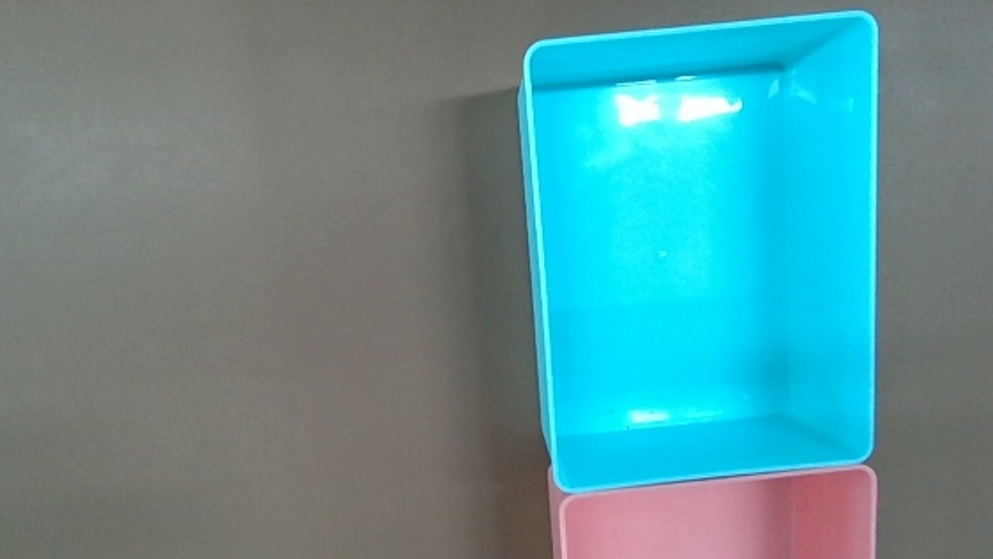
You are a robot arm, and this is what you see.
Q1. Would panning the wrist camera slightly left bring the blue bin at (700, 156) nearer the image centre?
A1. no

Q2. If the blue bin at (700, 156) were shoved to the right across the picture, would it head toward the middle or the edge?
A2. the edge

